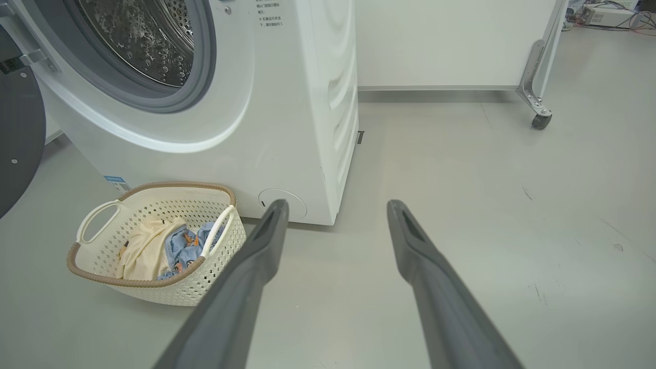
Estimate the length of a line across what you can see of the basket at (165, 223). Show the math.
Real span ≈ 24.2 cm
Edge pixels: (137, 297), (181, 182)
Span in pixels = √((181 - 137)² + (297 - 182)²) = 123 px
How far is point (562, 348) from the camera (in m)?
0.362
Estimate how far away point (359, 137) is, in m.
0.858
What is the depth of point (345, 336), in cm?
41.9
